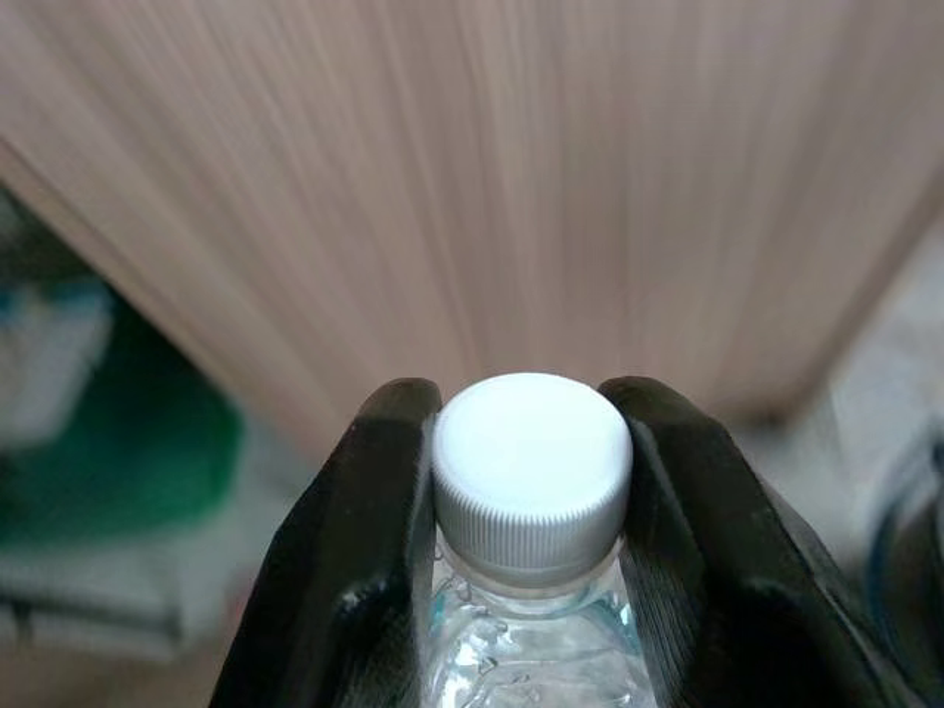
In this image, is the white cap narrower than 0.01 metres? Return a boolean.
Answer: false
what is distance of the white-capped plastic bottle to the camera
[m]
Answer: 0.091
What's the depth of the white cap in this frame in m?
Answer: 0.079
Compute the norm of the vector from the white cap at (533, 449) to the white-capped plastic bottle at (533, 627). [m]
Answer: 0.032
